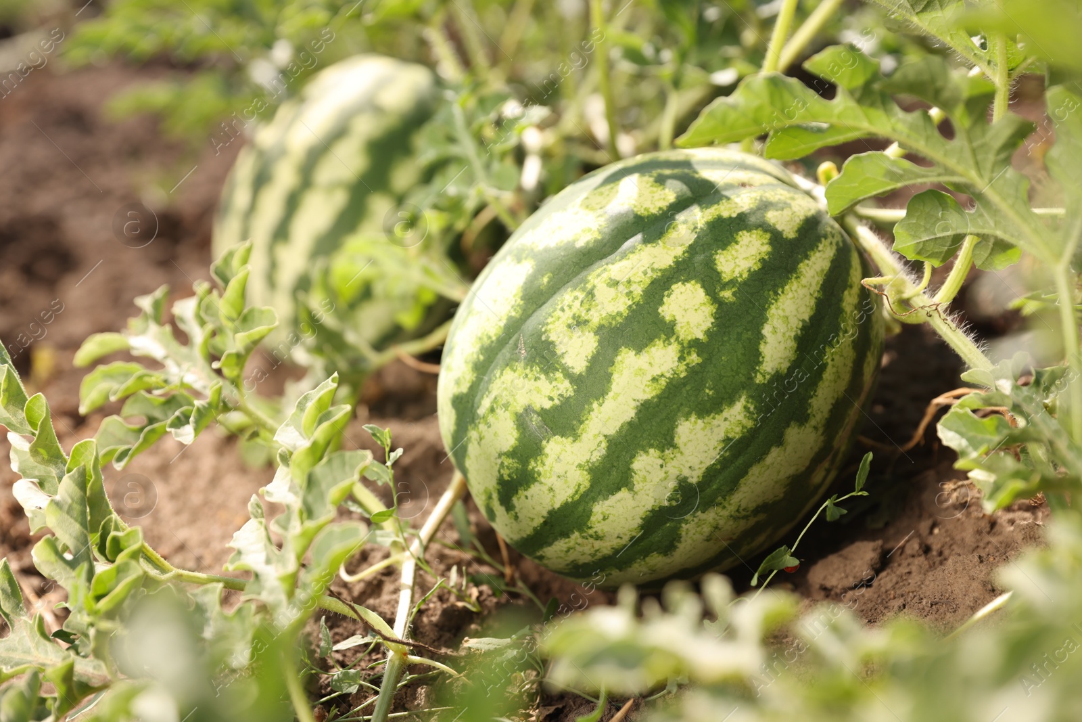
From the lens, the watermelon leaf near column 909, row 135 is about 18.7 in away.
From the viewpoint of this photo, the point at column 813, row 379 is 20.5 in away.
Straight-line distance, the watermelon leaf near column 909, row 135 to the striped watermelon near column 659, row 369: 6.1 in.
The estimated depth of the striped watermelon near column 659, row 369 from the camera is 20.0 in.
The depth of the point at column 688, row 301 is 20.2 in.
